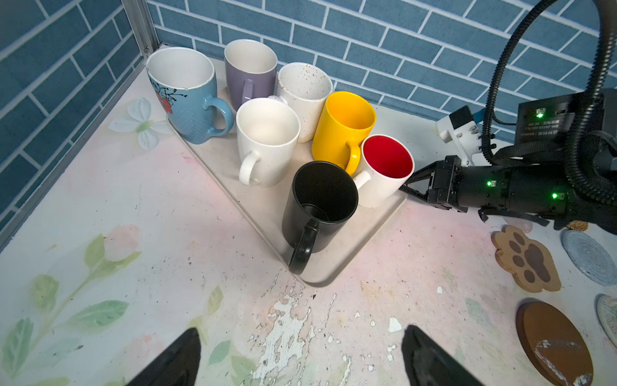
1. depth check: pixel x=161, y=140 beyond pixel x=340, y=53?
No
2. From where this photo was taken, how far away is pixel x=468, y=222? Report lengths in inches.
16.3 inches
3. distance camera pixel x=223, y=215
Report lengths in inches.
12.6 inches
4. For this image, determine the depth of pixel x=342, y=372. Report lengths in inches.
10.2 inches
